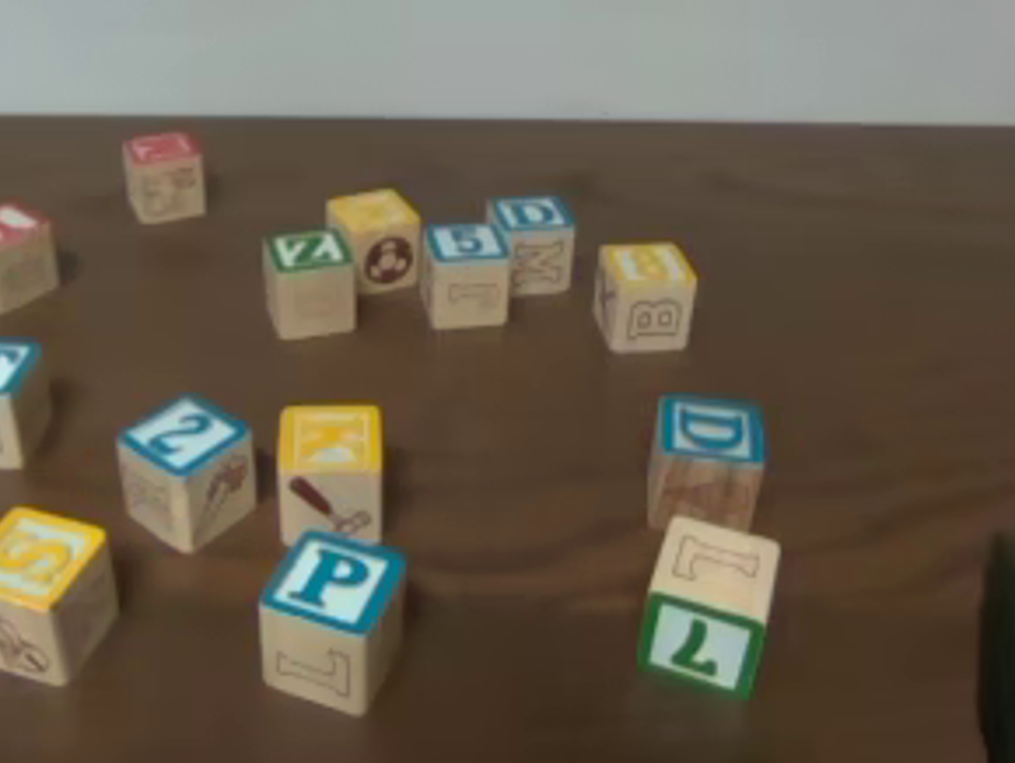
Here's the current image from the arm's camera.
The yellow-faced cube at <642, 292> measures 4 cm across.
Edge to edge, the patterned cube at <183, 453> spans 4 cm.
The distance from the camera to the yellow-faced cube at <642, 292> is 43 cm.
